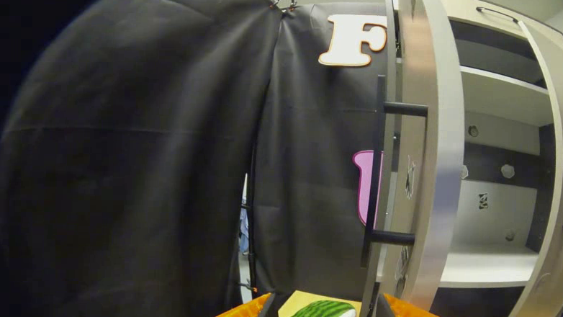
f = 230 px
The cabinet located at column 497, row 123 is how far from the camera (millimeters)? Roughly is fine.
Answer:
447
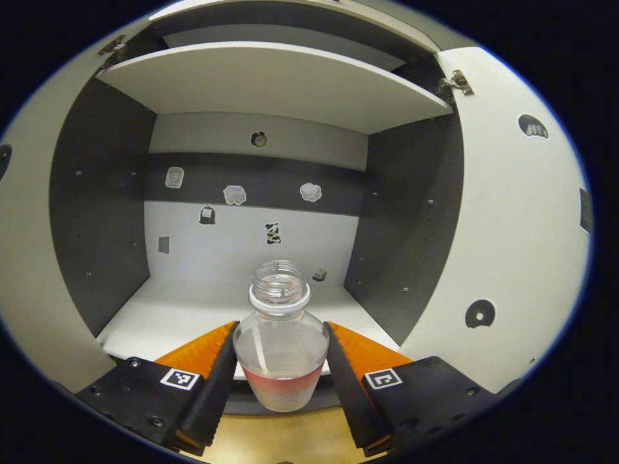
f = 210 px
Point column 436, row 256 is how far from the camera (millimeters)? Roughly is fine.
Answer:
241
